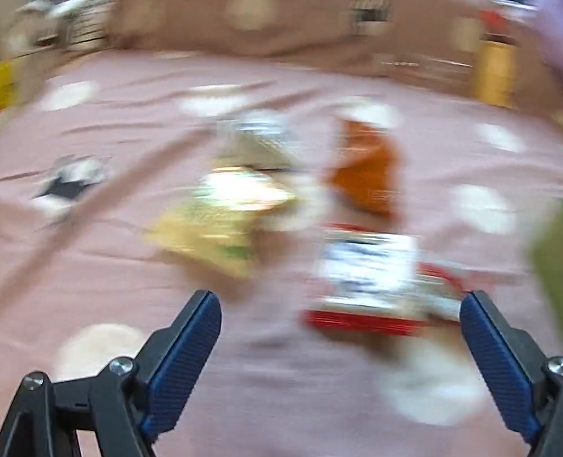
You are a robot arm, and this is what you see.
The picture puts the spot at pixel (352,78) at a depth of 0.475 metres.
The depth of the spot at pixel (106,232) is 0.245 metres.
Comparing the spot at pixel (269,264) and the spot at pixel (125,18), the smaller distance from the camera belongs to the spot at pixel (269,264).
